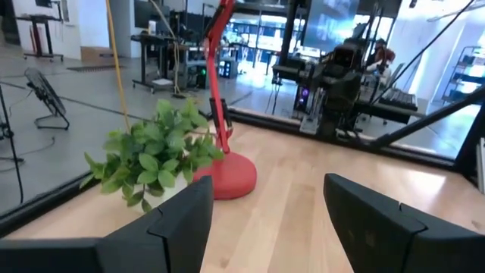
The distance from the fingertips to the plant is 8.4 inches.
